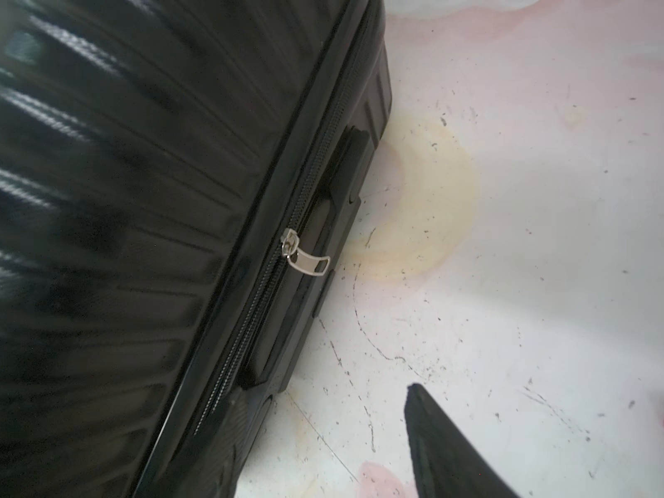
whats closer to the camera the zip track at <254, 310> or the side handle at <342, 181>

The zip track

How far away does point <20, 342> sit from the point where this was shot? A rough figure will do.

8 cm

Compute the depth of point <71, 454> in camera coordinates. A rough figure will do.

10 cm

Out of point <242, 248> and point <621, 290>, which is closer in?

Point <242, 248>

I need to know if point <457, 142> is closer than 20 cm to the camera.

No

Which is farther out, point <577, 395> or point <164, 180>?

Point <577, 395>

